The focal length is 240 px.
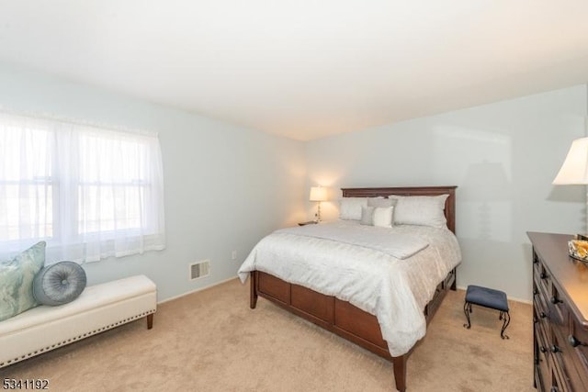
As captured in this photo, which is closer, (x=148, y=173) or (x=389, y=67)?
(x=389, y=67)

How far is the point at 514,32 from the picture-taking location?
5.20ft

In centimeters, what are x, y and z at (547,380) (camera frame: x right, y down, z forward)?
(126, 92, 120)

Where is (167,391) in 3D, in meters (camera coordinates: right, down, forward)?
(-0.82, 1.27, 1.56)

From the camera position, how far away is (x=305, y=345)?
78.9 inches

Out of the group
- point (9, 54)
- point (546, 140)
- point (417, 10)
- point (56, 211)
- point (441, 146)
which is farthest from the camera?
point (441, 146)

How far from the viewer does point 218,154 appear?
3455 millimetres

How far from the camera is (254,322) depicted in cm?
236

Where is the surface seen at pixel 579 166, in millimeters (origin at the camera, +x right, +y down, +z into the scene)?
(1443, -149, 1218)

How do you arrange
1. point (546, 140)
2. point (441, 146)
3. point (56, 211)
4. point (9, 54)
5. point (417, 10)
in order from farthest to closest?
point (441, 146) > point (546, 140) > point (56, 211) > point (9, 54) > point (417, 10)

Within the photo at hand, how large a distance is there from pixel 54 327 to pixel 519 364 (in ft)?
11.2

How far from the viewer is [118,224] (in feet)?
8.36

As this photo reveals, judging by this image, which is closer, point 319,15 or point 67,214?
point 319,15

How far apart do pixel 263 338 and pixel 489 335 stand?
6.49ft

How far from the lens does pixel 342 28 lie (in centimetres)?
156

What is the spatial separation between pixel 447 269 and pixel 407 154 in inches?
71.7

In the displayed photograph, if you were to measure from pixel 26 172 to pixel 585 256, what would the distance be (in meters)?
3.79

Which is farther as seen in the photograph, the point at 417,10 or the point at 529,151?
the point at 529,151

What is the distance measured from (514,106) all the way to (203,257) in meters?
4.23

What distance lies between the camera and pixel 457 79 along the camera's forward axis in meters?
2.25

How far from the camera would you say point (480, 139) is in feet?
9.71

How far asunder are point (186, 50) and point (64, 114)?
1.45 metres

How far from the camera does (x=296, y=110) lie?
3.09 meters
